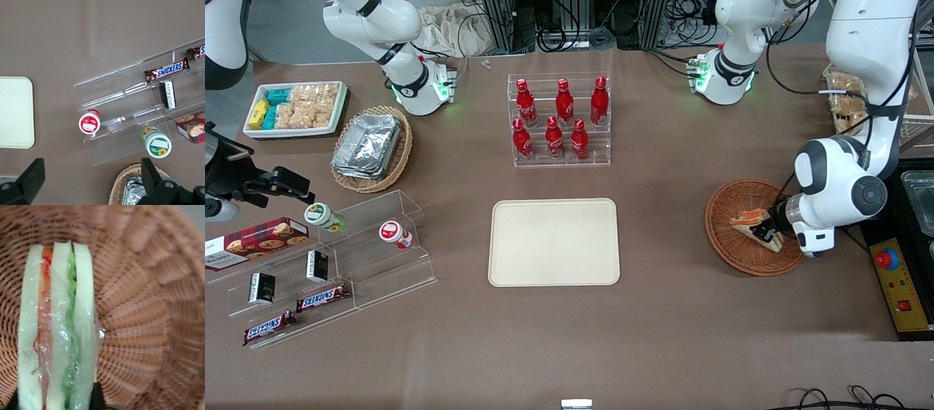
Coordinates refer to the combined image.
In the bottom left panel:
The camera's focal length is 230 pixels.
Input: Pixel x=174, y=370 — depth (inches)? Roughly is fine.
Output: It's roughly 9in from the lens.
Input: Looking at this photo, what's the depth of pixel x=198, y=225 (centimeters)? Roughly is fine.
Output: Approximately 21cm.
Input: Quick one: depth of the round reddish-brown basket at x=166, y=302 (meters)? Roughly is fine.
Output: The round reddish-brown basket at x=166, y=302 sits about 0.21m away.
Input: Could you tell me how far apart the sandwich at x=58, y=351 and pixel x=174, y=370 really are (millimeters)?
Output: Around 134mm, point to point.
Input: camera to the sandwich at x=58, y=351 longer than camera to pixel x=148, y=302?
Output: no
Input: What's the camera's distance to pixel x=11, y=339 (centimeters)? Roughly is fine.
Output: 23cm or so.
